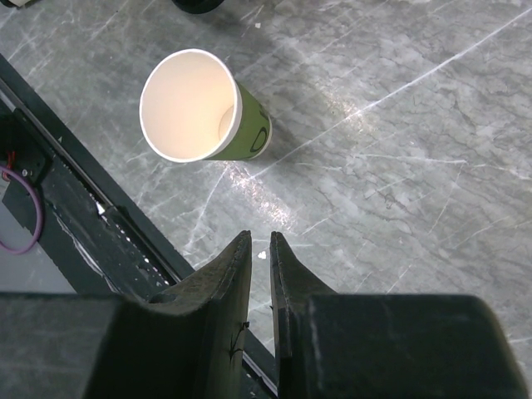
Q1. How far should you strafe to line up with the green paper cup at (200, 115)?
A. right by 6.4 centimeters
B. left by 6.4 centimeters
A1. B

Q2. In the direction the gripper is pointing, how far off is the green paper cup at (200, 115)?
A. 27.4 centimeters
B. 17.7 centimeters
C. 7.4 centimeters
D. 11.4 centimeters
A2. B

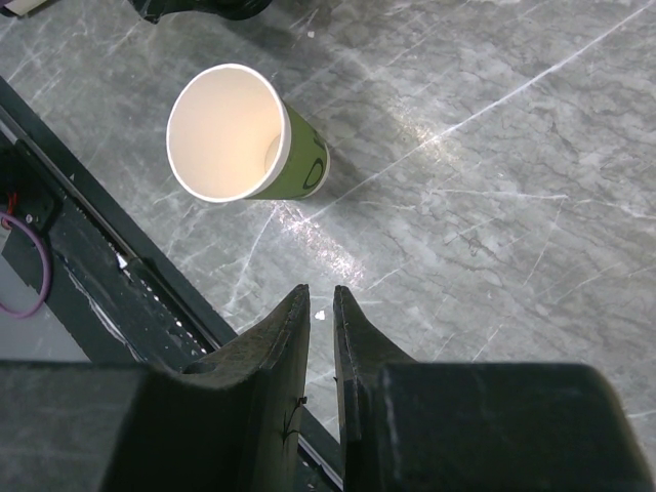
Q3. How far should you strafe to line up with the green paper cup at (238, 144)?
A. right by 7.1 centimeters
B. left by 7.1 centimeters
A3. B

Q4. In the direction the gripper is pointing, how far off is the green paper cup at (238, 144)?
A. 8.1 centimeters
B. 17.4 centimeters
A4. B

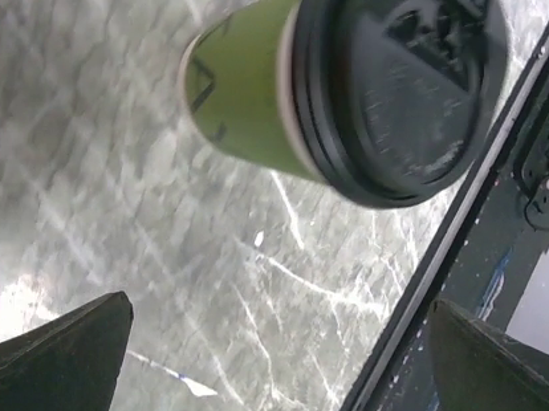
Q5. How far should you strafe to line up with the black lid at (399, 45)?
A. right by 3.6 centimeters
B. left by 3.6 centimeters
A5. A

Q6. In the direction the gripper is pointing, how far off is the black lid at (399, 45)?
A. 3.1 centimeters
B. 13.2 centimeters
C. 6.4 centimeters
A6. C

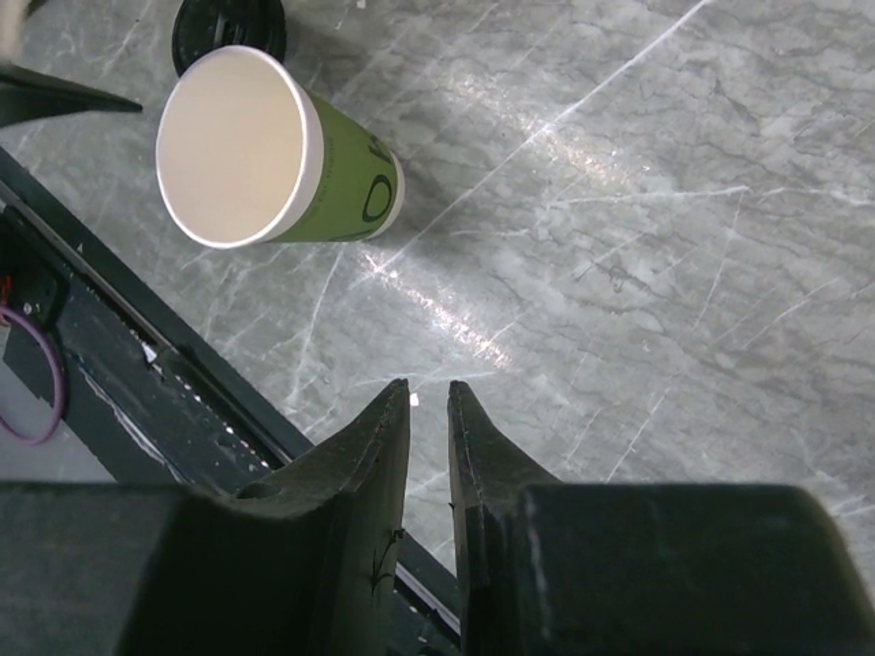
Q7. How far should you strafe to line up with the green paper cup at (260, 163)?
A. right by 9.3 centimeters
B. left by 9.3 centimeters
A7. B

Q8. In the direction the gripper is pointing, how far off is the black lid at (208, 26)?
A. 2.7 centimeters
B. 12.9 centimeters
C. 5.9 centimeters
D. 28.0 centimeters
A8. D

